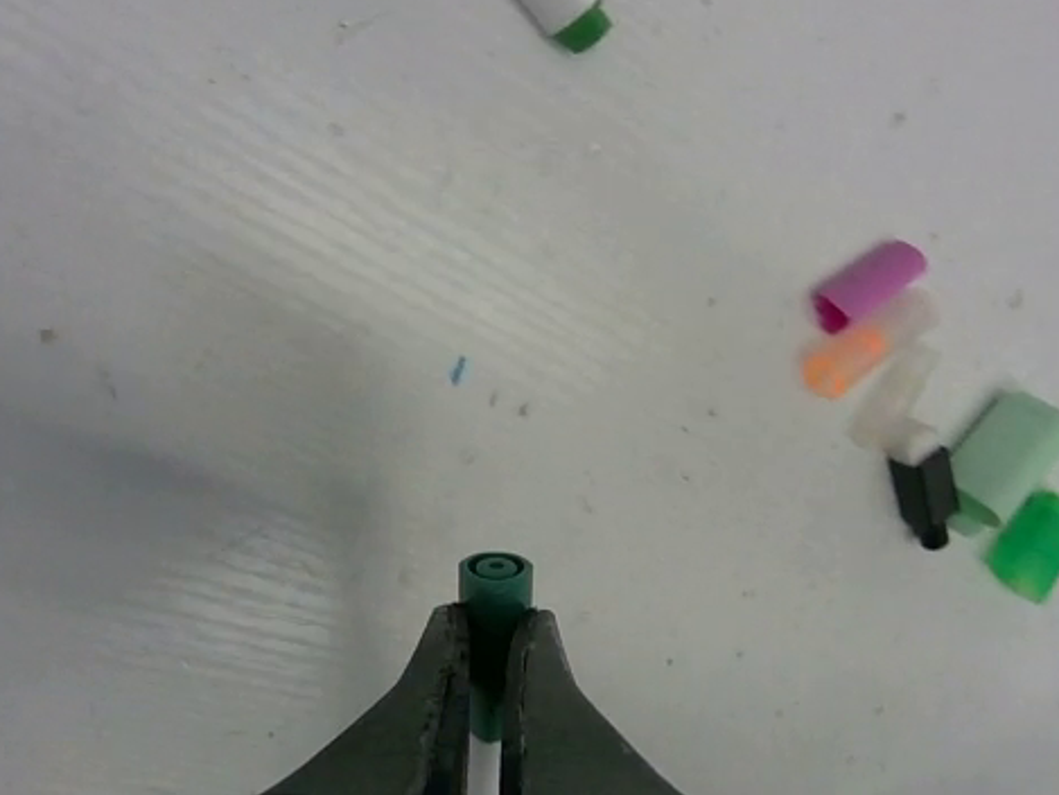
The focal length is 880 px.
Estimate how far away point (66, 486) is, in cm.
16.3
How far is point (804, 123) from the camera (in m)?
0.21
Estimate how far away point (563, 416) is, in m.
0.21
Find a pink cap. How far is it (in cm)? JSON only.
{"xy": [868, 281], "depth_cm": 22.7}
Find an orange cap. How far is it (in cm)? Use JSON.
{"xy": [845, 364], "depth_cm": 23.0}
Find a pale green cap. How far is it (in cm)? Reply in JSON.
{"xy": [1014, 455], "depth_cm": 26.0}
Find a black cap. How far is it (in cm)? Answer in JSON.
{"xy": [924, 500], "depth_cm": 25.3}
